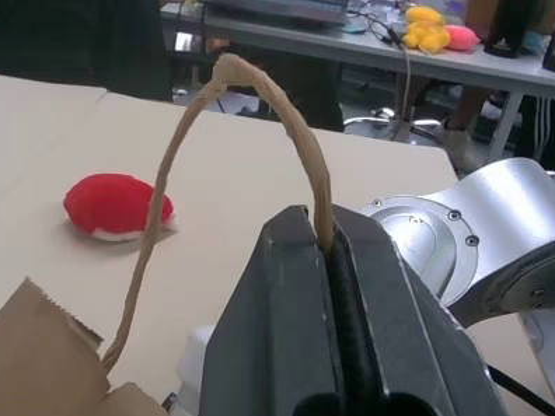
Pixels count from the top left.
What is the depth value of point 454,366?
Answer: 2.5 in
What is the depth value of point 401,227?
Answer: 9.1 in
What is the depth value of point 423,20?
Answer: 50.6 in
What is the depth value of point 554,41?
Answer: 46.8 in
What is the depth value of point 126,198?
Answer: 16.9 in
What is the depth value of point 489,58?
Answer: 48.2 in
